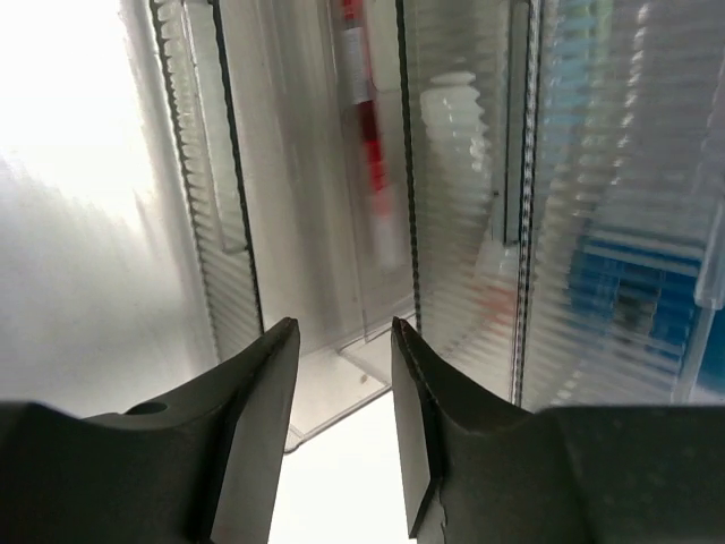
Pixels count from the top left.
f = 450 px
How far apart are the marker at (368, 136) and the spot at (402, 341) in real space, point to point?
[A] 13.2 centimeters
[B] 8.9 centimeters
[A]
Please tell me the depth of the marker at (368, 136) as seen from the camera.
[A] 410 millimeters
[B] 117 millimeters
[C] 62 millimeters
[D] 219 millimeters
[D]
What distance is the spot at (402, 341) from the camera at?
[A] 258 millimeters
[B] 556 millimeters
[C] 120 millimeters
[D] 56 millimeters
[C]
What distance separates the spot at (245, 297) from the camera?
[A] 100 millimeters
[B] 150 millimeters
[B]
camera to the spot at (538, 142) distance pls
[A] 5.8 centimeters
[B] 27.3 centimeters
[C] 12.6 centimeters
[C]
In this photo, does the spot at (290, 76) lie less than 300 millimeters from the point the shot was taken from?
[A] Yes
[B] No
[A]
